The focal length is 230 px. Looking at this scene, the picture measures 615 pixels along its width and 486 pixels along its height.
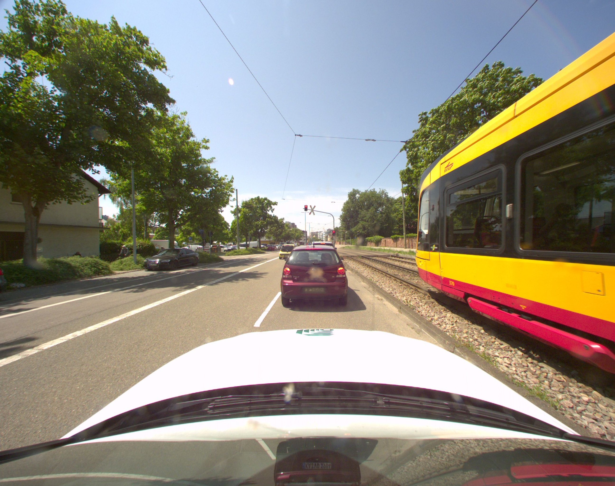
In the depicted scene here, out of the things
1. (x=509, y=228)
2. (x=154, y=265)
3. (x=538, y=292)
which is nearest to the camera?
(x=538, y=292)

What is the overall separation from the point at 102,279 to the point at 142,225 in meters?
18.4

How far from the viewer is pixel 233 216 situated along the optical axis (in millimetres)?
40362

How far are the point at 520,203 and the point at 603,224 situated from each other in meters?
4.31

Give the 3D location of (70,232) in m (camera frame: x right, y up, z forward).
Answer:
(-19.10, 0.68, 18.23)

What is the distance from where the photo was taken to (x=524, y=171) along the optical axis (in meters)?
4.55

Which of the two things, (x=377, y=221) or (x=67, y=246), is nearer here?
(x=67, y=246)

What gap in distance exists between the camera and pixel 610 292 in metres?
2.07

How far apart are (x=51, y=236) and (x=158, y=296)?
59.4 feet

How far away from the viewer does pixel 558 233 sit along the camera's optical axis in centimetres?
268

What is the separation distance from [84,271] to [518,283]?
17028mm

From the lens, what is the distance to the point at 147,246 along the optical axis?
21896mm

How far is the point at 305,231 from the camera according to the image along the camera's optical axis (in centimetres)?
6558

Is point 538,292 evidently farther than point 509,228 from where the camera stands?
No

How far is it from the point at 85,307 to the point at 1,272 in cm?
427

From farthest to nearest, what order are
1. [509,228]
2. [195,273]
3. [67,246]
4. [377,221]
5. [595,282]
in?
[377,221] → [67,246] → [195,273] → [509,228] → [595,282]

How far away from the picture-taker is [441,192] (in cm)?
477

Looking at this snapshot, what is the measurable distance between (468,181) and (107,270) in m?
17.3

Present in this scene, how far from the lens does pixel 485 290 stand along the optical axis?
143 inches

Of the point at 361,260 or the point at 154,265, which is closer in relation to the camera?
the point at 154,265

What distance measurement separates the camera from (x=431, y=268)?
531 cm

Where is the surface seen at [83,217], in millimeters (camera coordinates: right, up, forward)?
(-19010, 1937, 19122)

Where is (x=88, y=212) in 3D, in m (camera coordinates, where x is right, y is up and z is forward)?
(-18.97, 2.45, 19.54)
